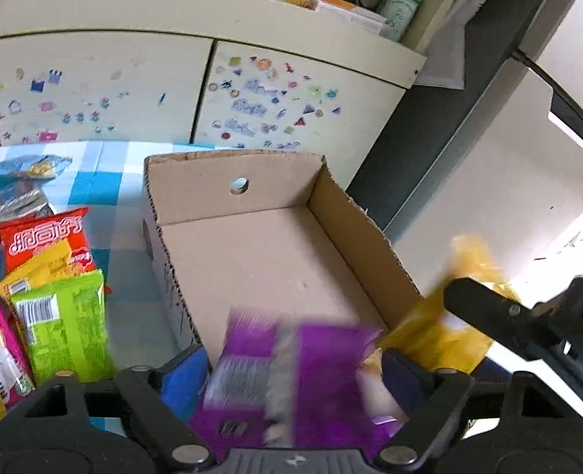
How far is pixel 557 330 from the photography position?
7.8 centimetres

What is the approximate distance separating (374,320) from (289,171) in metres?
0.168

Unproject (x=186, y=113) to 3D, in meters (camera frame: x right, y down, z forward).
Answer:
(-0.125, -0.149, 0.393)

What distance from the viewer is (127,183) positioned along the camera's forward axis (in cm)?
34.7

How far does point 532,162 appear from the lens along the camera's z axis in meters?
0.456

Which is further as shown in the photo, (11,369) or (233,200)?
(233,200)

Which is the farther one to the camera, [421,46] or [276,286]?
[421,46]

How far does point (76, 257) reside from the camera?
0.243 metres

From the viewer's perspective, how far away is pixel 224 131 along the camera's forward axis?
0.429 metres

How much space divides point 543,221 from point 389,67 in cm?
51.5

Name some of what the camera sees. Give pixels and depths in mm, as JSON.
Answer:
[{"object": "cream cabinet", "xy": [164, 87], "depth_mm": 358}, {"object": "blue checked tablecloth", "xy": [117, 173], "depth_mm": 353}, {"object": "open cardboard box", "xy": [353, 225], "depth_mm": 348}, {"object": "purple snack packet", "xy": [296, 386], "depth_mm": 121}]

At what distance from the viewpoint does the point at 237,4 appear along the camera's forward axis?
30.6 centimetres

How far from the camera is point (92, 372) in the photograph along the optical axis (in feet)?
0.661

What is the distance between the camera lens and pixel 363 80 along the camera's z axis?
16.40 inches

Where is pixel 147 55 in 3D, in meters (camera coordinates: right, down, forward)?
(-0.152, -0.197, 0.320)

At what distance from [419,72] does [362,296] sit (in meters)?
0.351

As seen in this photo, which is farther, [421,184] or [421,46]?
[421,184]

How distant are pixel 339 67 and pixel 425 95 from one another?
0.615 feet
